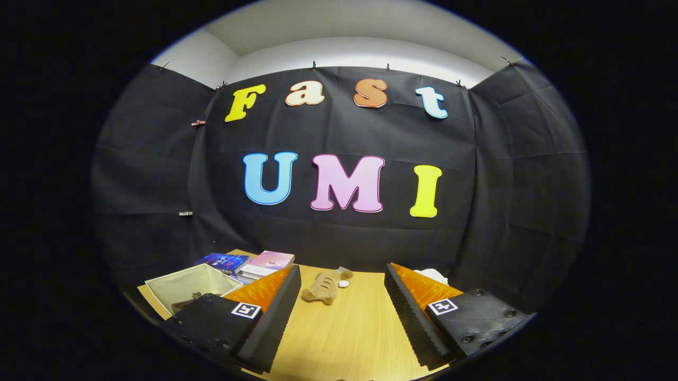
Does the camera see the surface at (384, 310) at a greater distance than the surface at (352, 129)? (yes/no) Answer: No
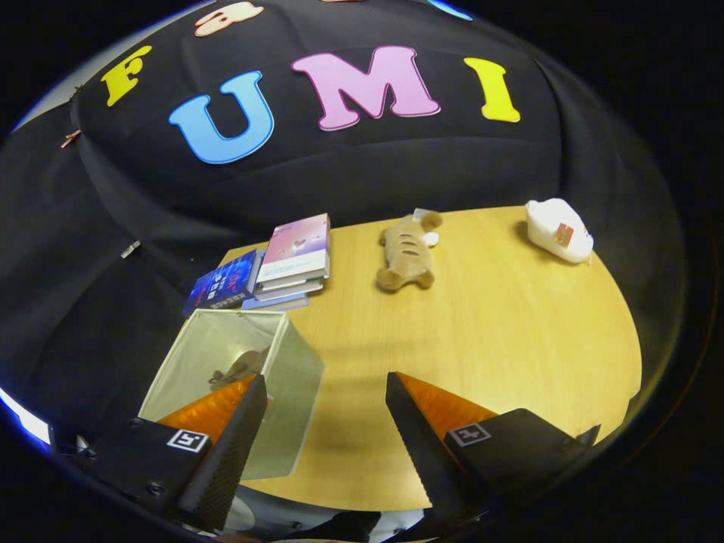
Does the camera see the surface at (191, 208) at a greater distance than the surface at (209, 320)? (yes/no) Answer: Yes
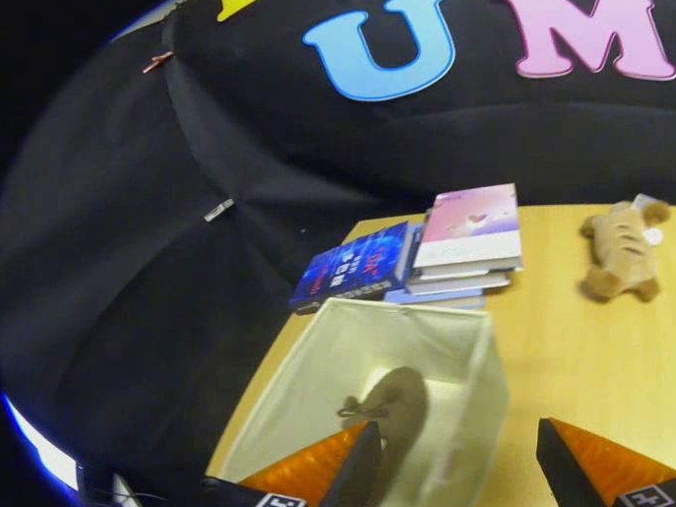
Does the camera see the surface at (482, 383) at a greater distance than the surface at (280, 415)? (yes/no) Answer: No
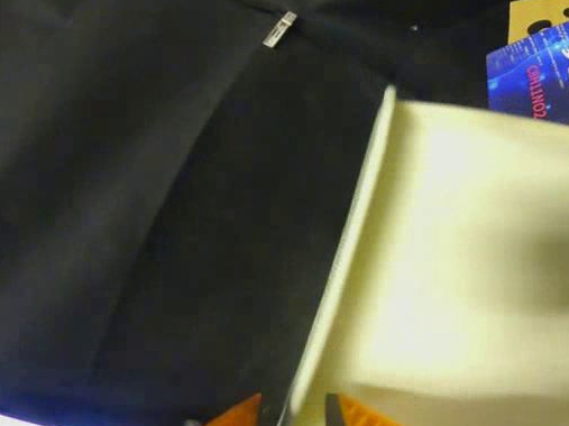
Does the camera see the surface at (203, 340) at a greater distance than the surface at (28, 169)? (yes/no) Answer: Yes
